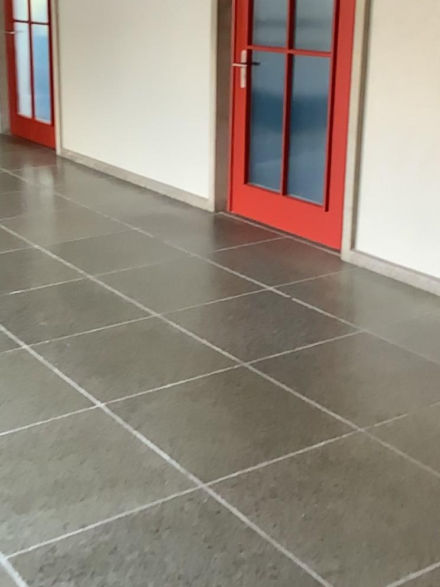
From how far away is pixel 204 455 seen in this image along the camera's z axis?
10.7 ft

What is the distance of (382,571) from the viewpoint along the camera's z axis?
2.68 metres

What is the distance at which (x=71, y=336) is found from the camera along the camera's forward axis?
13.8 ft

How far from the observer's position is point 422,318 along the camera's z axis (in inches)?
177

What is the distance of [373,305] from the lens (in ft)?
15.2

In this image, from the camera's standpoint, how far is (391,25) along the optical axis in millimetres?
4737

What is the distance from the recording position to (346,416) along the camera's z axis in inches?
139

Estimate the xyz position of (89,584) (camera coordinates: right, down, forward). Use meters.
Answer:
(-0.35, 0.78, 2.59)

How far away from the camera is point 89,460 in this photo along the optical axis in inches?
126

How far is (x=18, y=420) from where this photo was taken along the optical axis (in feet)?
11.3

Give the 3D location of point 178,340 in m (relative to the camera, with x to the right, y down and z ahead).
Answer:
(-0.19, 0.21, 4.19)
